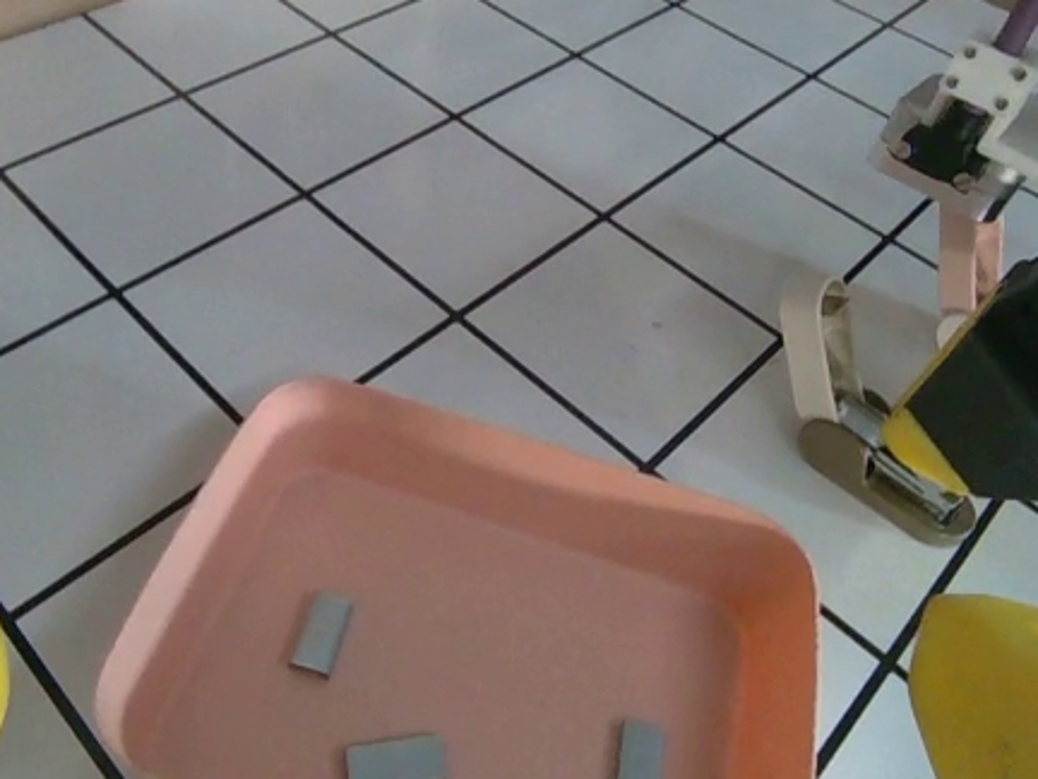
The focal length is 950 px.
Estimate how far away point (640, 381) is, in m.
0.38
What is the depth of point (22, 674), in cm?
28.2
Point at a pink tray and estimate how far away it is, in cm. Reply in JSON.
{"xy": [549, 595], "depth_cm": 31.4}
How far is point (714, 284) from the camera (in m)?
0.43
